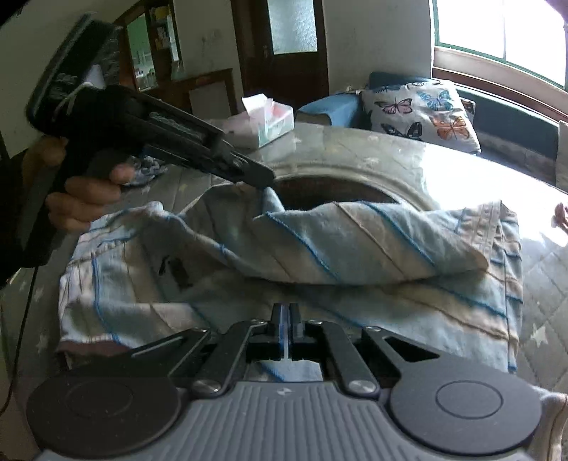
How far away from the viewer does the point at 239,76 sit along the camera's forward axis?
2.146 m

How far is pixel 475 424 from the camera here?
33 mm

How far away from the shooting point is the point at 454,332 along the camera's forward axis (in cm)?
15.0

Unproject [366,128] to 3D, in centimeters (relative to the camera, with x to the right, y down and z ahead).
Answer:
(47.8, -68.4, 137.8)

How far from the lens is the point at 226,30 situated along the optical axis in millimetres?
1854

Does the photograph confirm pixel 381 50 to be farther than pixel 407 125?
Yes

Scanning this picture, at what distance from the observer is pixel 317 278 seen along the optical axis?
0.190m

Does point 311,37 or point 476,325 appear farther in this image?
point 311,37

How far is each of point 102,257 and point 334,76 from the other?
2067 millimetres

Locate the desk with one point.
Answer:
[543, 284]

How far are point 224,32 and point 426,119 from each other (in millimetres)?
2072

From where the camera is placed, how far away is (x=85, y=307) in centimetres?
19.4

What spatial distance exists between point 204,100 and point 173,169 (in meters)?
2.625

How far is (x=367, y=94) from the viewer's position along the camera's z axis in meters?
1.365

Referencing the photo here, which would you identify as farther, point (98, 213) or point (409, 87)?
point (409, 87)

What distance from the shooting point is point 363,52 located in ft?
4.842

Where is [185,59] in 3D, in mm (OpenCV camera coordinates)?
(-1121, -2093, 2256)

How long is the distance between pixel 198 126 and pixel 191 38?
3.039 meters
